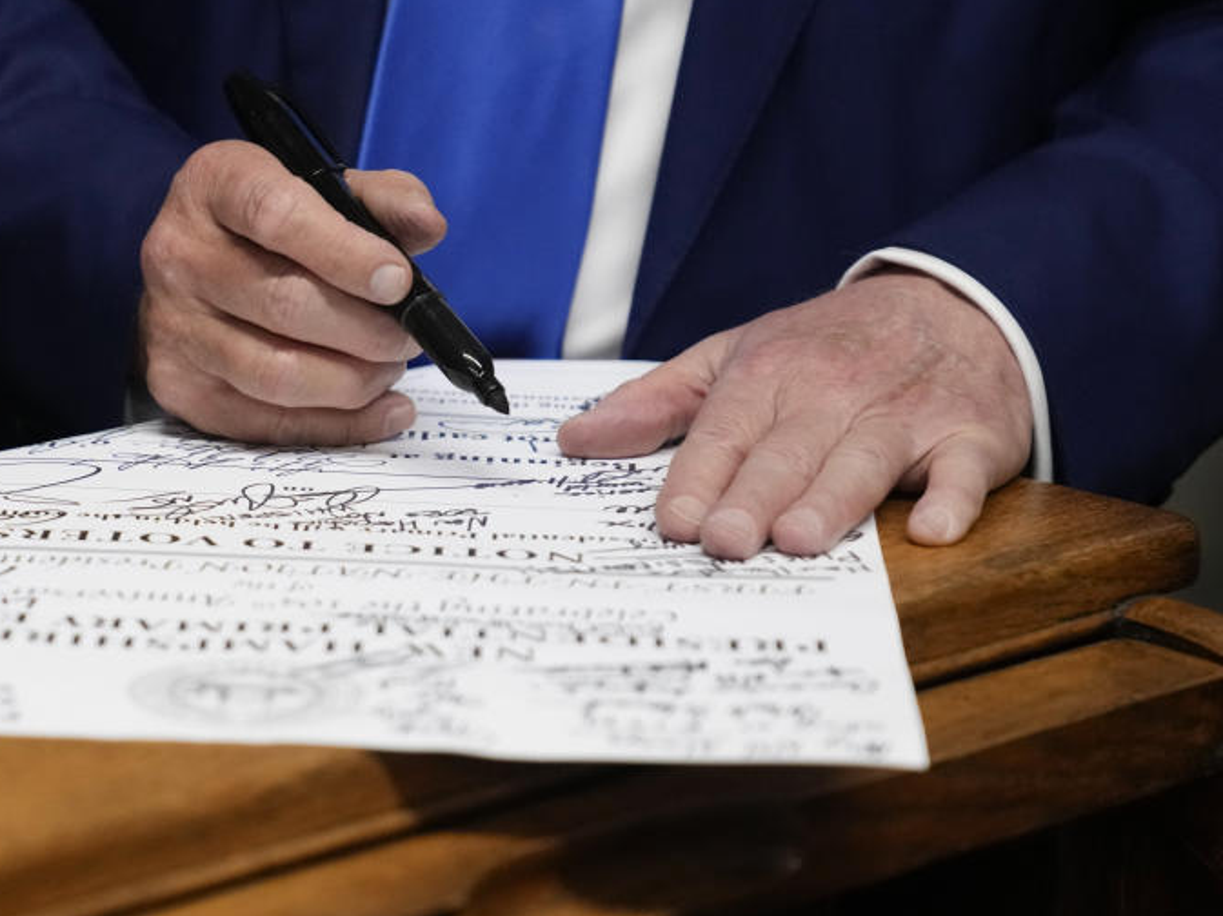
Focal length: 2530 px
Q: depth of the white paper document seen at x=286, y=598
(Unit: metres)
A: It's about 0.588 metres away.
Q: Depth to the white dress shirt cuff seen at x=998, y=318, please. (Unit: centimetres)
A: About 75.8 centimetres from the camera.
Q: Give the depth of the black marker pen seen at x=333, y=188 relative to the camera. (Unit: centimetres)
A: The depth is 74.7 centimetres.
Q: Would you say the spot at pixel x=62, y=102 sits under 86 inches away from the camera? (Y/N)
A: Y
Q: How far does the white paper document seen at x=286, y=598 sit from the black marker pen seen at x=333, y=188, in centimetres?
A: Roughly 19.4 centimetres in a straight line.
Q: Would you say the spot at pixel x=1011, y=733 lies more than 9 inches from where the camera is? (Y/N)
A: Y
